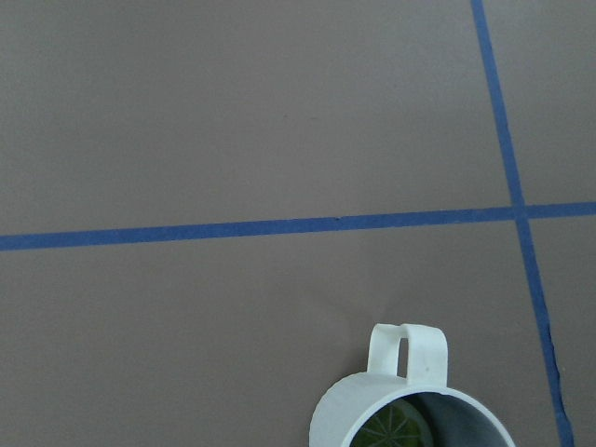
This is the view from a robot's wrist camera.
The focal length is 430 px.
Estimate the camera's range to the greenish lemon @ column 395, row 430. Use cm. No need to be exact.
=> 25 cm from the camera.
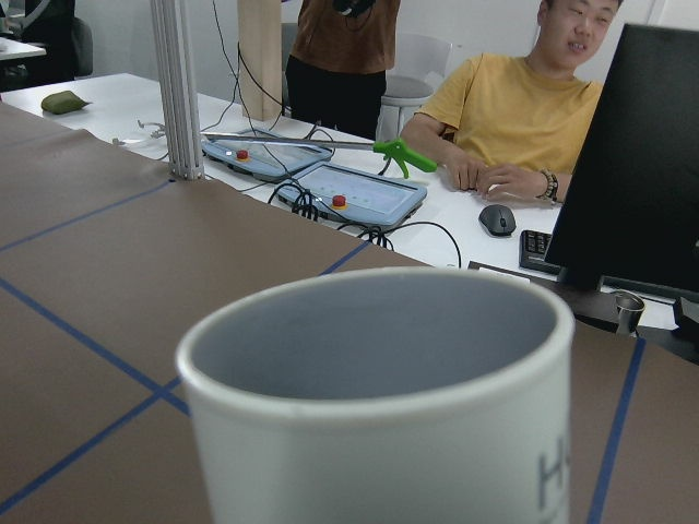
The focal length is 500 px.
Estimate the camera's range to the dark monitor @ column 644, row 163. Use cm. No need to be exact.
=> 61 cm from the camera.
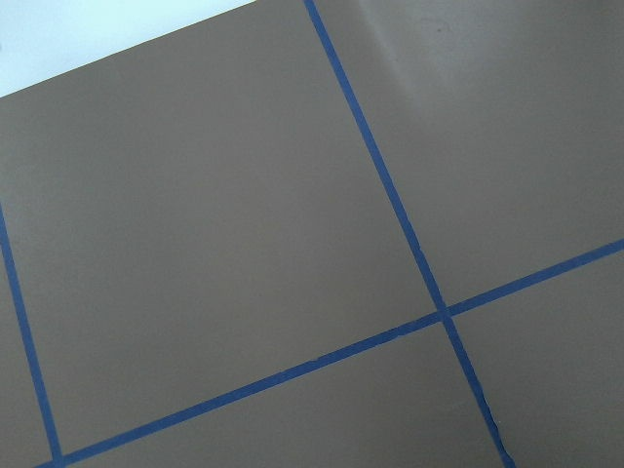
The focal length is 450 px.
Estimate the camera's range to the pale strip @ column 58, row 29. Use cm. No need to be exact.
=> 63 cm from the camera.
